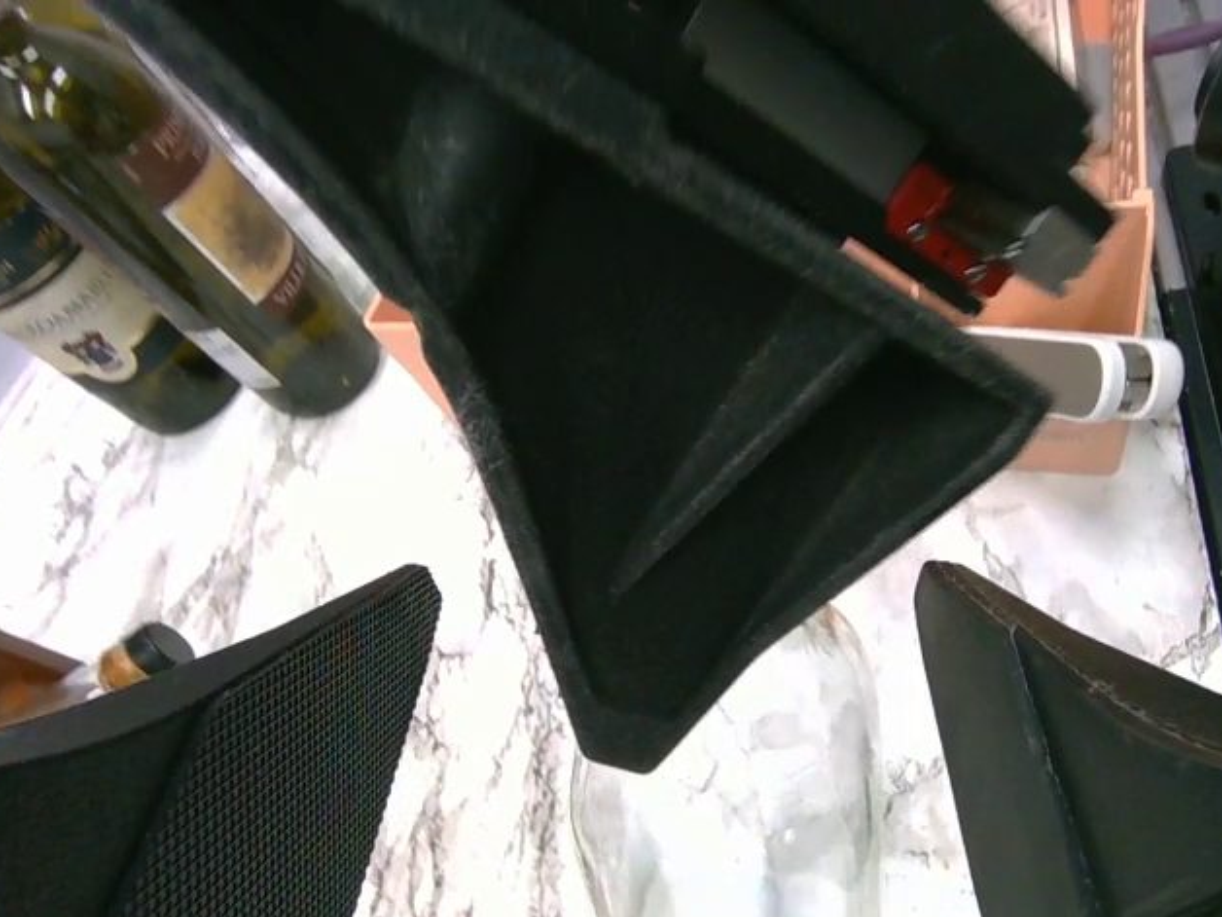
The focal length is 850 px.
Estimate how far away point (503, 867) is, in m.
0.326
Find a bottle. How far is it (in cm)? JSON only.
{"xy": [96, 141], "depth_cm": 34.7}
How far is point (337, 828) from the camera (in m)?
0.109
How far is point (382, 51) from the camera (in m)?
0.064
